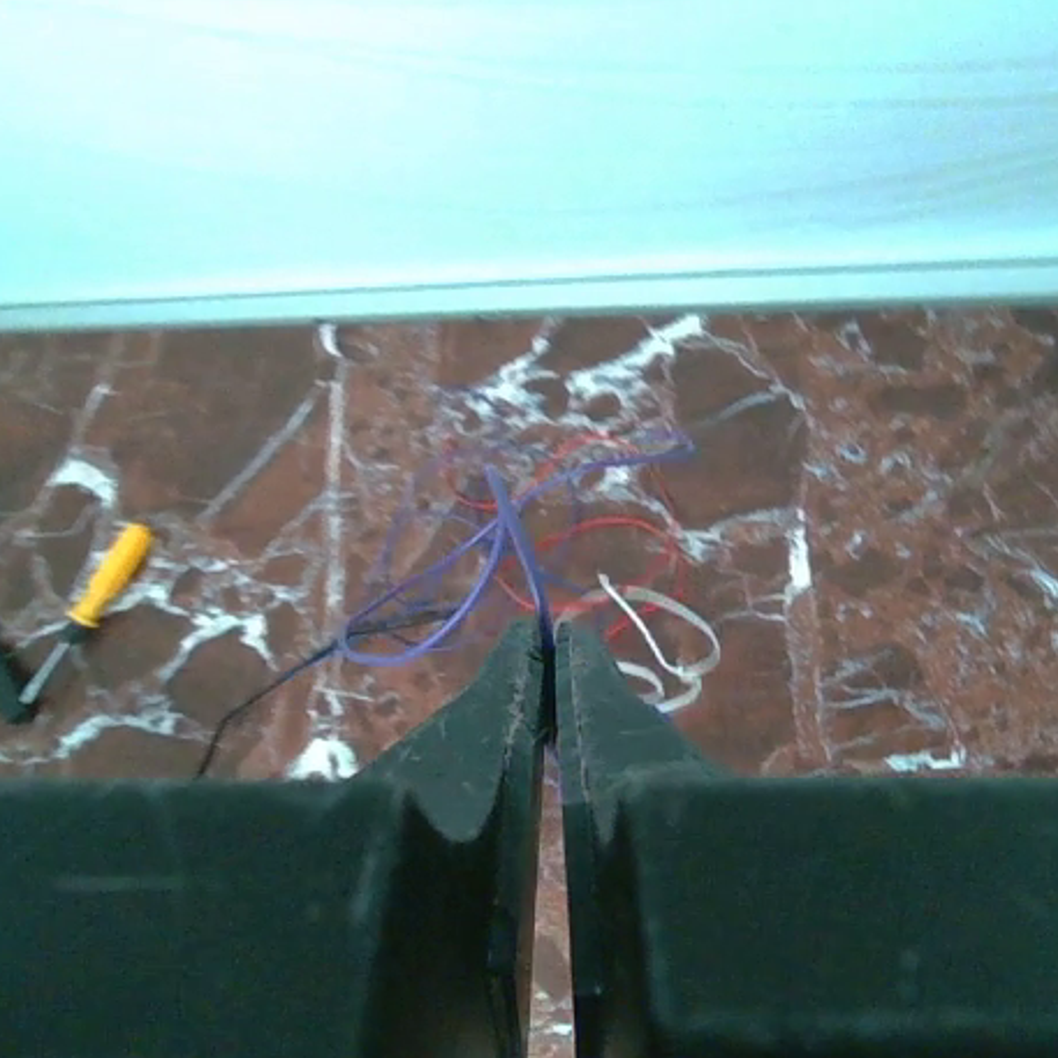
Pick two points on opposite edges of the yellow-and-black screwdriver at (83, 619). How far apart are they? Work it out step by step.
Real size ≈ 13.5 cm
Endpoints: (29, 705), (144, 526)
Size in the image = sqrt((144 - 29)^2 + (705 - 526)^2) = 213 px
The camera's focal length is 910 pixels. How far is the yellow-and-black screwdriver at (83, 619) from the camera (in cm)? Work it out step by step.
Depth = focal length * real size / size in the image = 910 * 13.5 / 213 = 57.7 cm
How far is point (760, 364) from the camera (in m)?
0.530
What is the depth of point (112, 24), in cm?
44.1
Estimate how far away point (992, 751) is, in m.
0.431
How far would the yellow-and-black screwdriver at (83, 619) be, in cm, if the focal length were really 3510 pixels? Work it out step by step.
Depth = focal length * real size / size in the image = 3510 * 13.5 / 213 = 222.5 cm
